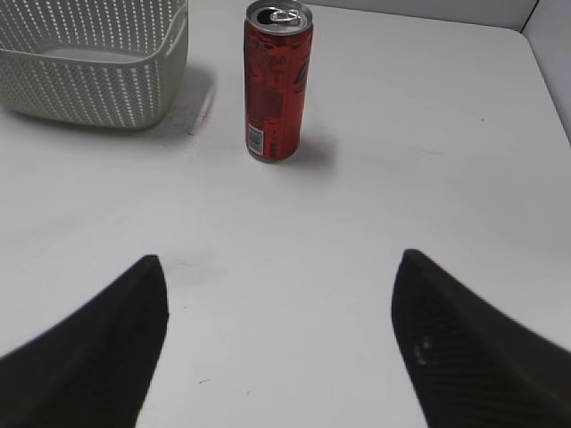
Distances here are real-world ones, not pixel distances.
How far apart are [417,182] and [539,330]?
15.5 centimetres

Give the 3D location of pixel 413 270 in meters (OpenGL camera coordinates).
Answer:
(0.031, -0.018, -0.107)

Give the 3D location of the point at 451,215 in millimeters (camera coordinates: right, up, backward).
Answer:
(144, -15, -385)

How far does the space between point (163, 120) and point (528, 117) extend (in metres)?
0.389

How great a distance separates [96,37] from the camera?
0.503m

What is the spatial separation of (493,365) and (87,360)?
6.7cm

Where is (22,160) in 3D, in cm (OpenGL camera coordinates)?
(-24.7, 3.4, -41.2)

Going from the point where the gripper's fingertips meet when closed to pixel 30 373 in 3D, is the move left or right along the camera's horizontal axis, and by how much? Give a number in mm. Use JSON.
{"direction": "left", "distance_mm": 38}

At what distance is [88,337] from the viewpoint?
79mm

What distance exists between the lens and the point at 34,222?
1.203ft

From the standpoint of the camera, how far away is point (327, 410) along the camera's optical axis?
0.918 feet

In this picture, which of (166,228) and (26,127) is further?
(26,127)

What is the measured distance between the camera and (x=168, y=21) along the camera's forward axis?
1.558ft

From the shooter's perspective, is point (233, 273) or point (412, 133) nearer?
point (233, 273)

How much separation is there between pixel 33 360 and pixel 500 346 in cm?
7.8

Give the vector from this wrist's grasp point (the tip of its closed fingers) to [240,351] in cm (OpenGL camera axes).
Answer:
(-3.1, -8.0, -18.1)

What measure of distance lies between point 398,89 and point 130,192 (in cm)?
31.2

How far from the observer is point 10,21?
468 mm

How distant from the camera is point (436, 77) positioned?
521 millimetres

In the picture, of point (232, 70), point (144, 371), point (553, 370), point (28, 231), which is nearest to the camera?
point (553, 370)

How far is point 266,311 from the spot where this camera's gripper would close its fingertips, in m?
0.209

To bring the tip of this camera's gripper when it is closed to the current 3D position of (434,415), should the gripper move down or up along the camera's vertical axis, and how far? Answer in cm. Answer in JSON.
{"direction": "down", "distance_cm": 2.3}

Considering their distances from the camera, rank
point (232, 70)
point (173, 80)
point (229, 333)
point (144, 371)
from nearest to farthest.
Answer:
point (144, 371) < point (229, 333) < point (173, 80) < point (232, 70)

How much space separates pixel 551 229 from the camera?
379 millimetres

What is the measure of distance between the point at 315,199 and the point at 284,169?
45mm

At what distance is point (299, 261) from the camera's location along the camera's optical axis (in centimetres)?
34.9
